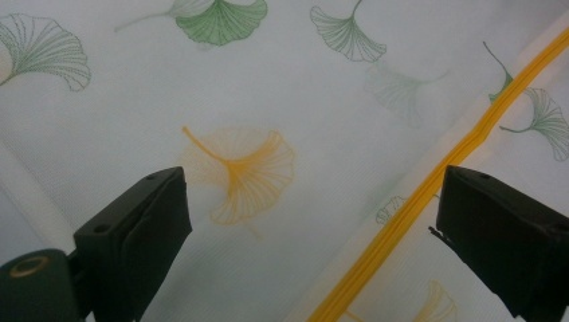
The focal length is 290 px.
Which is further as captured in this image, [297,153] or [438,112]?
[438,112]

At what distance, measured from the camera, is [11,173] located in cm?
12.7

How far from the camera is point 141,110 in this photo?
0.146 meters

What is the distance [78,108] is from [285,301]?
13.5cm

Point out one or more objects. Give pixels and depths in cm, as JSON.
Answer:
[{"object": "bag", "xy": [269, 86], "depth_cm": 16.4}, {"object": "zipper", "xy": [430, 192], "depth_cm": 16.5}]

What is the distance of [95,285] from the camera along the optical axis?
6.1 cm

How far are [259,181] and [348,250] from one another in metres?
0.056

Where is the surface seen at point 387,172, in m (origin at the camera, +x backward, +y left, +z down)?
(-0.163, -0.057, 0.006)

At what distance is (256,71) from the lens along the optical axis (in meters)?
0.165

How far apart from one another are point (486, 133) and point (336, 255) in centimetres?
12.9

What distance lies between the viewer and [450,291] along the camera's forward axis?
15.1 cm

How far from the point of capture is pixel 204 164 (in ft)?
0.473

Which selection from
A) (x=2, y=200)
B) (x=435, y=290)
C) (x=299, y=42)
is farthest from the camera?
(x=299, y=42)

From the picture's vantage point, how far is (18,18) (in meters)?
0.146

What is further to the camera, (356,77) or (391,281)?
(356,77)

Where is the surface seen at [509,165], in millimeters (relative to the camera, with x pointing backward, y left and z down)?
(-182, -142, 3)

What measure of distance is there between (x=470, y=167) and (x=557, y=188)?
0.065m

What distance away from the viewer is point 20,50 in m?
0.142
